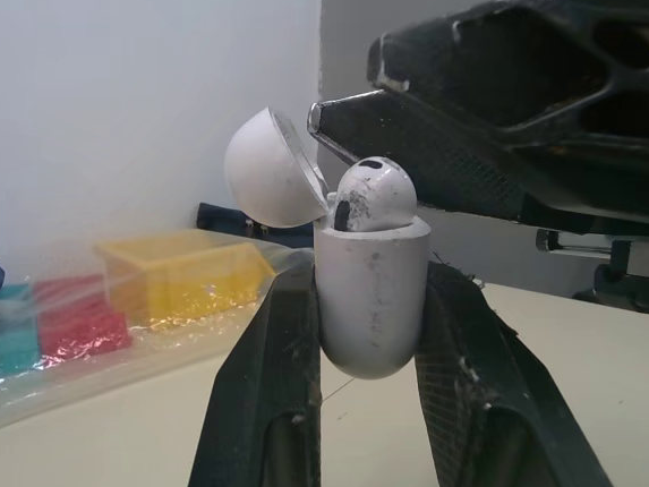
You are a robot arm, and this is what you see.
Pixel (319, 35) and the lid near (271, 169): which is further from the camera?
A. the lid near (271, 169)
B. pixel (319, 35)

B. pixel (319, 35)

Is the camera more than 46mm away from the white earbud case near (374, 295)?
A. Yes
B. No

A. Yes

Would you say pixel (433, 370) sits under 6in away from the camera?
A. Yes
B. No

A. Yes

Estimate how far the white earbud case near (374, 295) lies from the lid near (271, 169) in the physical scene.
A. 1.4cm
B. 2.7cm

B. 2.7cm

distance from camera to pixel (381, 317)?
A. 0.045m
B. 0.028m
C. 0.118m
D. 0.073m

D. 0.073m

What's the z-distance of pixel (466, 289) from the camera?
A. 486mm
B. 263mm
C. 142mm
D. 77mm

D. 77mm

